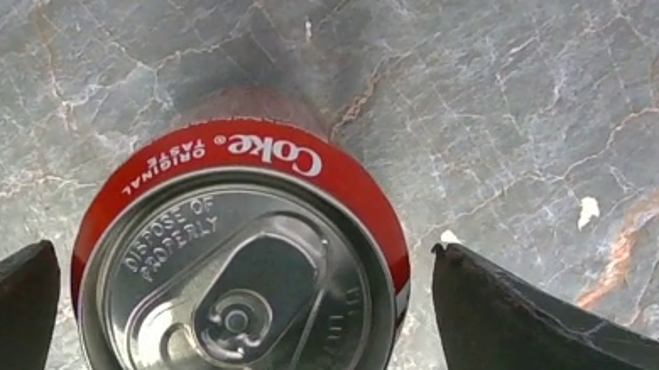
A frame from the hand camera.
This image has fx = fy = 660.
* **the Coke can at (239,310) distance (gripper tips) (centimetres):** 3.9
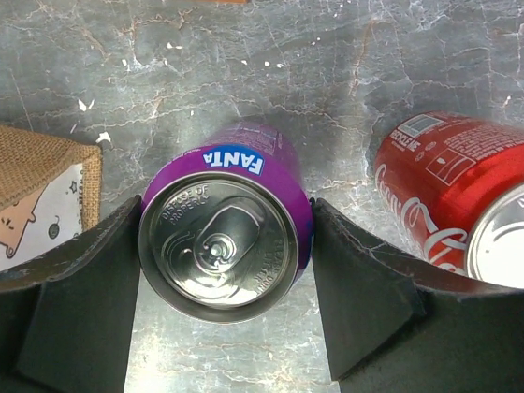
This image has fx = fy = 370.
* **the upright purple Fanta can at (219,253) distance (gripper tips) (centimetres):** 3.4
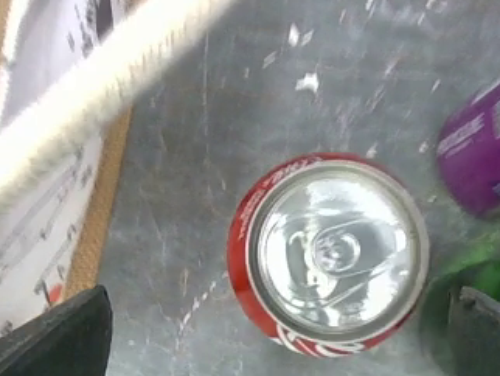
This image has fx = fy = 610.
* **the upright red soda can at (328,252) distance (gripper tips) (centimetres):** 3.4
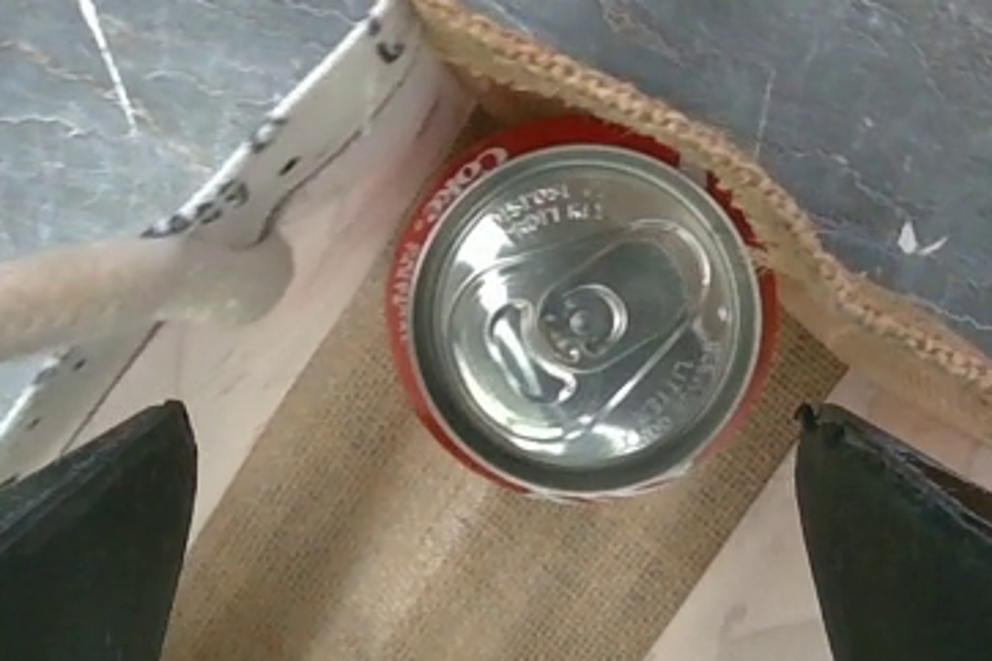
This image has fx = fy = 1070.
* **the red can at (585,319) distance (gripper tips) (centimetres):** 2.5
